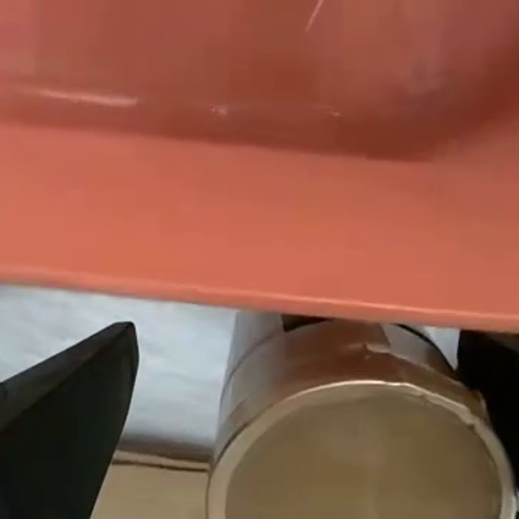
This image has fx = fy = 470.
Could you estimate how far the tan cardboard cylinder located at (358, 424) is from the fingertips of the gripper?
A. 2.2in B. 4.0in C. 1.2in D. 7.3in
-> C
